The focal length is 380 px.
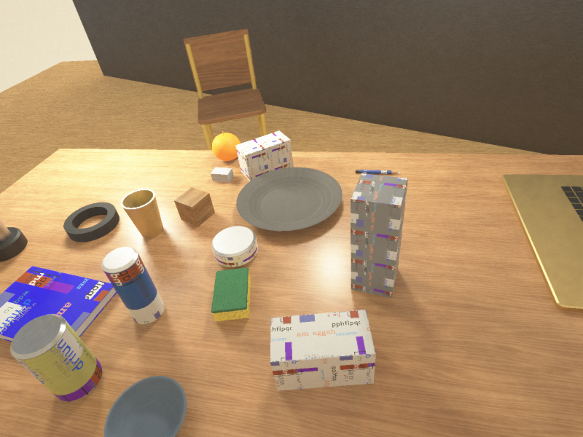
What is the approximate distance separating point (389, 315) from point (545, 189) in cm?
45.7

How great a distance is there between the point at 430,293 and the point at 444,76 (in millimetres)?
2384

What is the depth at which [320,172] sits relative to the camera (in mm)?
882

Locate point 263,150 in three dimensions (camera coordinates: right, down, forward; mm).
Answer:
(-66, -161, 888)

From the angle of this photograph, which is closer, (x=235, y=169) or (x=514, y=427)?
(x=514, y=427)

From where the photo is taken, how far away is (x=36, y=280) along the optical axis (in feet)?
2.318

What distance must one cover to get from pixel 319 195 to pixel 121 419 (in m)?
0.550

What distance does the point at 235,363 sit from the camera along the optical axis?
55.3 centimetres

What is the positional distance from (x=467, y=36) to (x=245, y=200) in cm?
222.5

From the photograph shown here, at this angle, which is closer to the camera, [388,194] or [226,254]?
[388,194]

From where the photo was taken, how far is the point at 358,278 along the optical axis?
2.004 feet

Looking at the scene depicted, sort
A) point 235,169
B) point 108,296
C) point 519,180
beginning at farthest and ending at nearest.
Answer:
point 235,169, point 519,180, point 108,296

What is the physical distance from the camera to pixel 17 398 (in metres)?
0.546

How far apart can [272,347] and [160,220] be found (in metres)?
0.431

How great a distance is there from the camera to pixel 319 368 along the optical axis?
48.1 cm

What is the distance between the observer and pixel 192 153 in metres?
1.067

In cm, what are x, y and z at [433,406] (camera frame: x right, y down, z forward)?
(18.1, 23.9, 47.9)

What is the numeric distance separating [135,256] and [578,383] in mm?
622

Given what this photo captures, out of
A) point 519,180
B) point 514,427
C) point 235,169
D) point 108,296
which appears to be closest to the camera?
point 514,427

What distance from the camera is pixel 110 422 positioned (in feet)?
1.574

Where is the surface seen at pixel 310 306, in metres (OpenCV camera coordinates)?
(0.032, 0.144, 0.618)

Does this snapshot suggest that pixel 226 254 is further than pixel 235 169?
No

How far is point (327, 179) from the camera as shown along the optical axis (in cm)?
86.1
